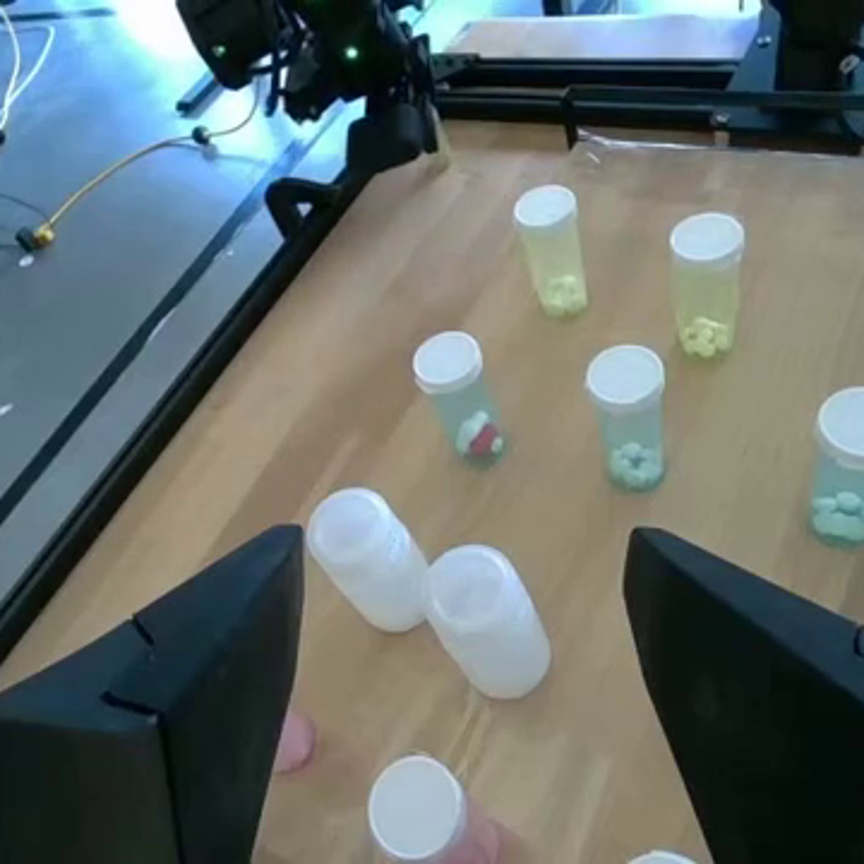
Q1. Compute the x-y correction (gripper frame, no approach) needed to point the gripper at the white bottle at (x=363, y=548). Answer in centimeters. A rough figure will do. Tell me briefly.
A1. Shift 2 centimeters left and 7 centimeters down.

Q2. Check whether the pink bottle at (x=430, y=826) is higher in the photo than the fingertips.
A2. No.

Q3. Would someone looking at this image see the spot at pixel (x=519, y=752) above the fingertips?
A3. No.

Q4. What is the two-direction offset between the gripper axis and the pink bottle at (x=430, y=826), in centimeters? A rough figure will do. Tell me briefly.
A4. Adjust 0 centimeters left and 11 centimeters down.

